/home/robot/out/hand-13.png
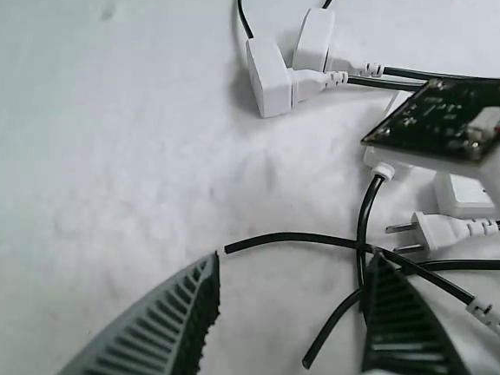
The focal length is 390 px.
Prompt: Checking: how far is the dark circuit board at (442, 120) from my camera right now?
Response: approximately 11.3 cm

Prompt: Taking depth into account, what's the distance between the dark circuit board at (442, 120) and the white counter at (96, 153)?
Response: approximately 21.7 cm

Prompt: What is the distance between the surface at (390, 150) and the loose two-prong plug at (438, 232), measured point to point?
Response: approximately 10.2 cm

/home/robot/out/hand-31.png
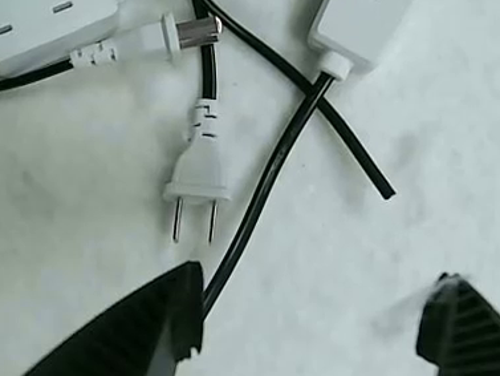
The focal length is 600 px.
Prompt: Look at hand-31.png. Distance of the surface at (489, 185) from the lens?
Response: approximately 22.4 cm

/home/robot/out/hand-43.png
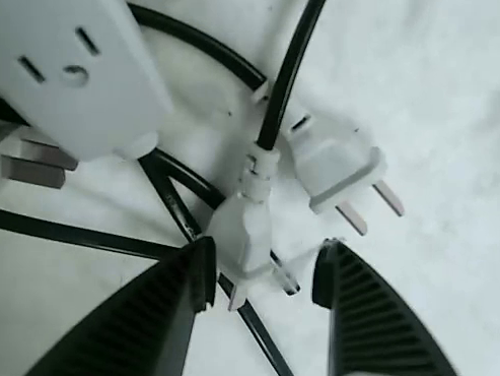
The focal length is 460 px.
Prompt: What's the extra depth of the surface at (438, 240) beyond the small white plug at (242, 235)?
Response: approximately 2.5 cm

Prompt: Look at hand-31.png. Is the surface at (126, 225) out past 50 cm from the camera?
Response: no

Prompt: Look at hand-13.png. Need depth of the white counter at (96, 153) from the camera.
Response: approximately 26.2 cm

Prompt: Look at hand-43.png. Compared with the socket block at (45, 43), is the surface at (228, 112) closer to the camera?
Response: no

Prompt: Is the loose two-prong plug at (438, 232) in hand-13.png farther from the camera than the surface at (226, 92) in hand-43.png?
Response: yes

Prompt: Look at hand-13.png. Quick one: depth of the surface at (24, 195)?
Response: approximately 25.2 cm

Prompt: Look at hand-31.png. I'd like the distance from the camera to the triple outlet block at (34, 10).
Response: approximately 20.2 cm

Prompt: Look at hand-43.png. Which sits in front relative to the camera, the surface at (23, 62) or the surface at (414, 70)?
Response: the surface at (23, 62)

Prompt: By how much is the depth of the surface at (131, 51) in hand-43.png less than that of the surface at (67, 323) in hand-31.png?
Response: 12.0 cm

